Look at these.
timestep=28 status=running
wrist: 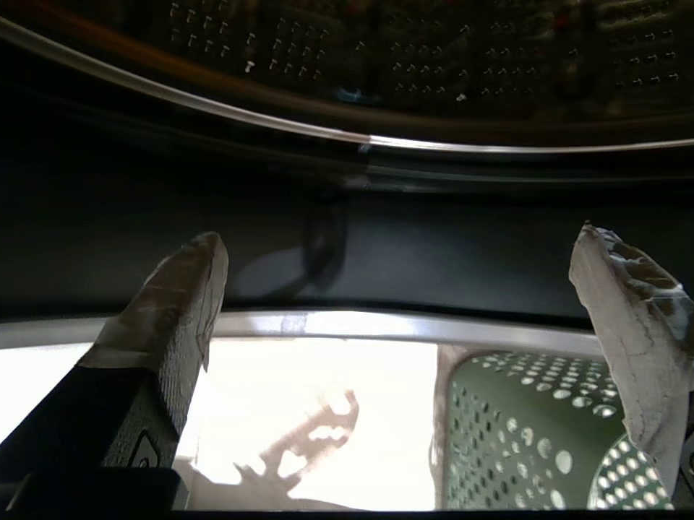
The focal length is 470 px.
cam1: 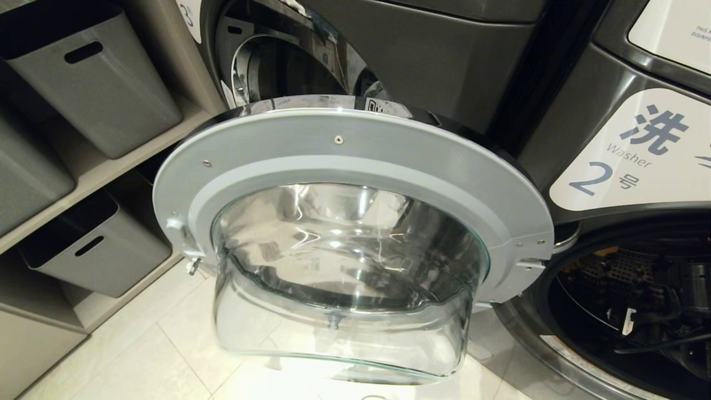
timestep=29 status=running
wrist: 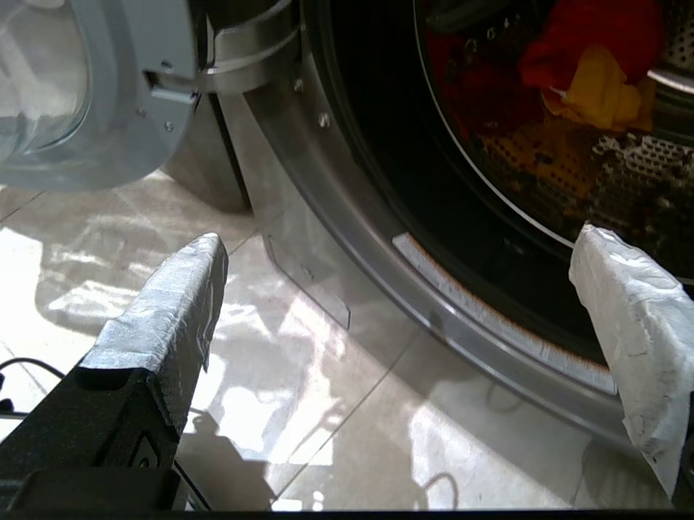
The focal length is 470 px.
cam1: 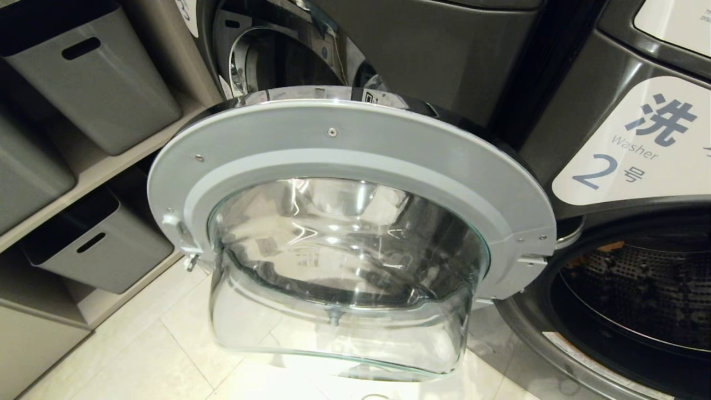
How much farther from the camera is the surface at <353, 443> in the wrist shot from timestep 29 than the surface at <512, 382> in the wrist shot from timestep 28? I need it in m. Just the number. 0.159
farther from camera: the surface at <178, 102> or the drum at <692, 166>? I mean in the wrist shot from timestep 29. drum at <692, 166>
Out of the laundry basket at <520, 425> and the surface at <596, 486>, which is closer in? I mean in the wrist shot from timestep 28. surface at <596, 486>
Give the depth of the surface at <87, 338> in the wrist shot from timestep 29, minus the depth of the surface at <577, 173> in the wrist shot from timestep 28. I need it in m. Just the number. 0.531
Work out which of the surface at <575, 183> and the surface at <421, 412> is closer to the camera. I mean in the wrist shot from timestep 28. surface at <575, 183>
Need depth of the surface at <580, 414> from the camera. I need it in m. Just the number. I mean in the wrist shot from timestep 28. 0.452
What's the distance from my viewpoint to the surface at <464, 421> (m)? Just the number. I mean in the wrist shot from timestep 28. 0.644
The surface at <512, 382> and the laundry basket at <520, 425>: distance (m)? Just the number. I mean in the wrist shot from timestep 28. 0.057
